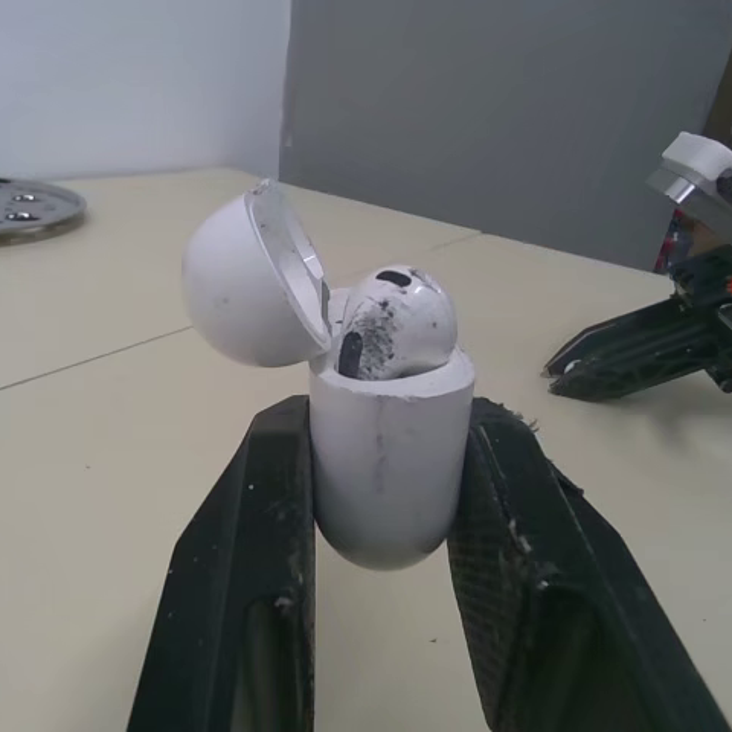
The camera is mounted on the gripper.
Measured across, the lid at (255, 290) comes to 0.018 meters.
